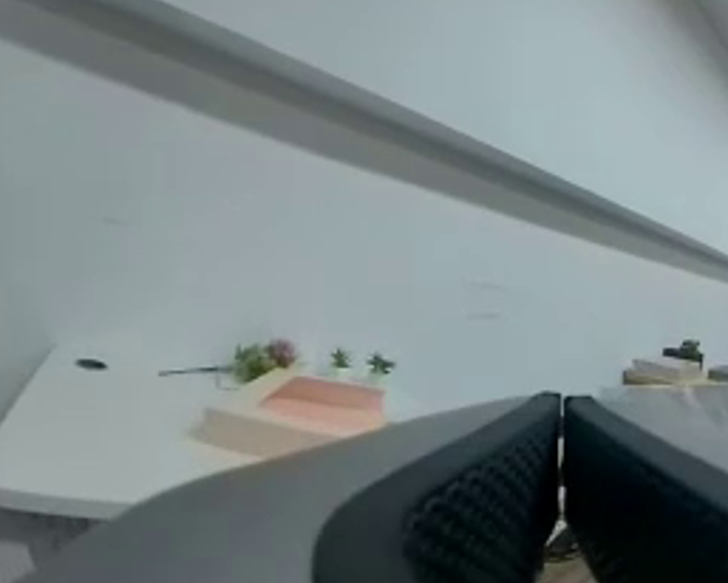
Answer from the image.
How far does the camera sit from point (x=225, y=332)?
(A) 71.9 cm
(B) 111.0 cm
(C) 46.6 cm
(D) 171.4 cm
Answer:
(B)
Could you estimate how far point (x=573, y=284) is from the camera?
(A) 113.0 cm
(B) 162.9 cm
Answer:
(B)
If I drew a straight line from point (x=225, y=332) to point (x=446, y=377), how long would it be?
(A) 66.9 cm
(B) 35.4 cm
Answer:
(A)
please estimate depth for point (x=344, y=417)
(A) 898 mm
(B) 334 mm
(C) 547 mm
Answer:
(A)
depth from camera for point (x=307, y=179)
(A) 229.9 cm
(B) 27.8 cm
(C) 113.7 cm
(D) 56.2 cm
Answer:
(C)
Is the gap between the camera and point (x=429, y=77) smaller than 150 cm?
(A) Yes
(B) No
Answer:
(A)
